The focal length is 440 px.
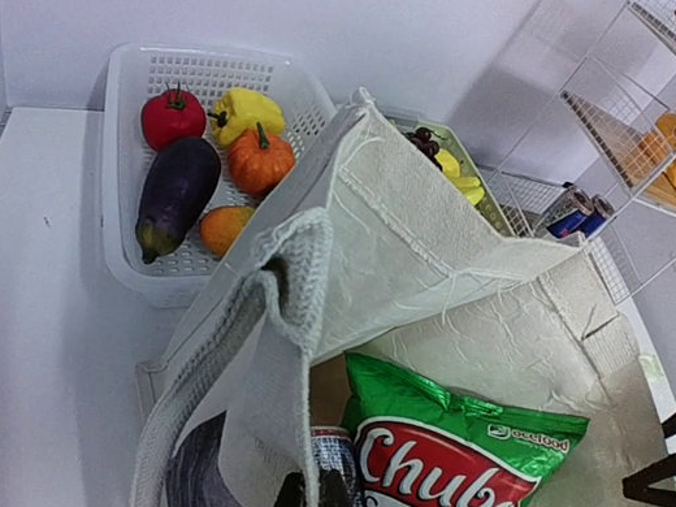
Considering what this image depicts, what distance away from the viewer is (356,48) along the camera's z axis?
1.871 ft

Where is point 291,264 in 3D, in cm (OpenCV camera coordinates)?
(-1.0, 0.3, 10.0)

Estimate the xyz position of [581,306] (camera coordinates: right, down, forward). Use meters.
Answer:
(0.143, 0.030, 0.232)

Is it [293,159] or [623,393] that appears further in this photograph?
[293,159]

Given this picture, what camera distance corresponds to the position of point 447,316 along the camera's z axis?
0.262m

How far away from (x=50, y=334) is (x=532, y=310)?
386 millimetres

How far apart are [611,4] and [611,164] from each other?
0.341 metres

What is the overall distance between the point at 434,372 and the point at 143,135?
411mm

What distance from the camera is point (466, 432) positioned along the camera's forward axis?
0.828 ft

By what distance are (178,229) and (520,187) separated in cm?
66.1

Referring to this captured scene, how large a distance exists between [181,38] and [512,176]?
649 millimetres

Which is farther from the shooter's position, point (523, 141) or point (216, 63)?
point (523, 141)

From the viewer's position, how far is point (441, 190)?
0.162 meters

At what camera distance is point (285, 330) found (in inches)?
3.64

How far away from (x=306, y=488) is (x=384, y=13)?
58.7 cm

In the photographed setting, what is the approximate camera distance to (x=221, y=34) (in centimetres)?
50.2

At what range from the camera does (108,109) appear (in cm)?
38.6

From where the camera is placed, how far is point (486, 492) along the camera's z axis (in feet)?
0.756

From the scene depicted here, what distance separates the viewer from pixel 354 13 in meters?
0.522

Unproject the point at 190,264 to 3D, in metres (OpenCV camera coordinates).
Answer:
(-0.144, 0.011, 0.417)

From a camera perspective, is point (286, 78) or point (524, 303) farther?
point (286, 78)

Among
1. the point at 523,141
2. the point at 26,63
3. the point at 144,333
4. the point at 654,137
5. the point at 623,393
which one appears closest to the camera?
the point at 623,393

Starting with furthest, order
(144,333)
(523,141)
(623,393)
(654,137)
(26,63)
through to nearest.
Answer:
(523,141), (654,137), (26,63), (144,333), (623,393)
